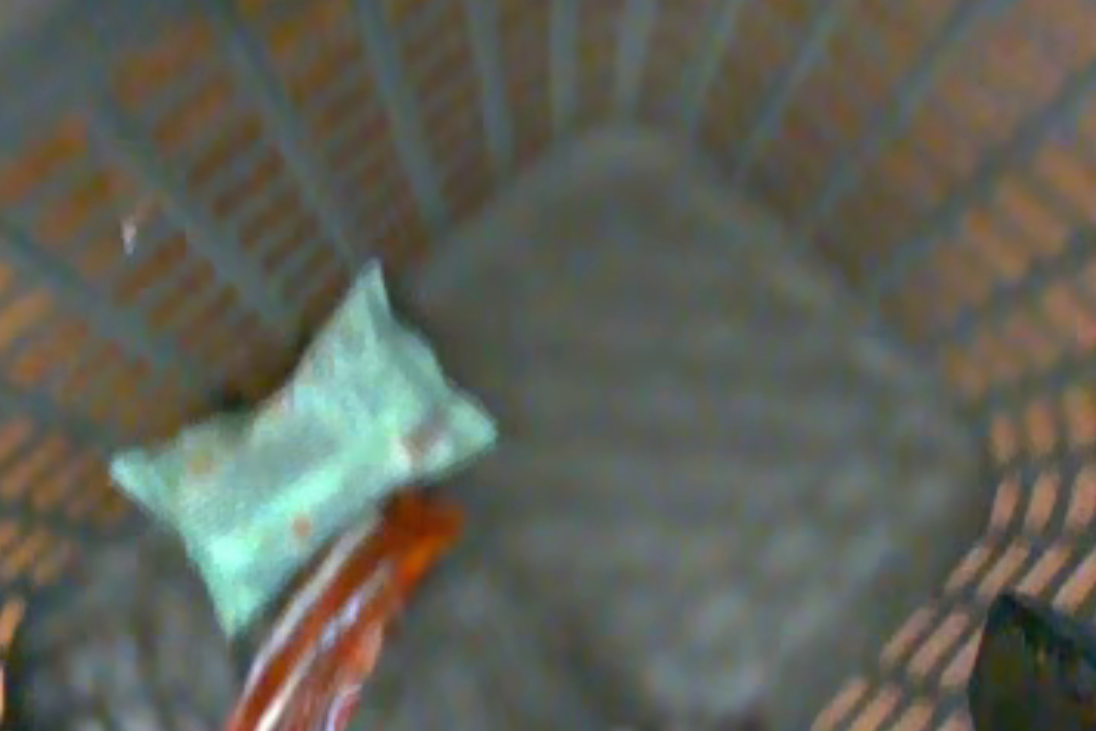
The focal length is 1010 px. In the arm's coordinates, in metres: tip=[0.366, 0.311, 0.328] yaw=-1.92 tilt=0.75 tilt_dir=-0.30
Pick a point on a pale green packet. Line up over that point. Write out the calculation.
Pale green packet: at (258, 484)
Going straight down, the gripper lands at: (510, 622)
Gap right in the picture ≈ -0.090 m
Gap up in the picture ≈ 0.047 m
Picture right, in the arm's axes = (cos(yaw), sin(yaw)) = (cos(-1.92), sin(-1.92)) = (-0.342, -0.940)
Picture up, in the arm's axes = (-sin(yaw), cos(yaw)) = (0.940, -0.342)
Move = gap right × picture right + gap up × picture up = -0.090 × (-0.342, -0.940) + 0.047 × (0.940, -0.342) = (0.075, 0.069) m
Goal = tip + move = (0.366, 0.311) + (0.075, 0.069) = (0.441, 0.380) m
Length of the move = √(0.075² + 0.069²) = 0.102 m
Lined up already (within 0.02 m)? 0.102 ≥ 0.02, so no
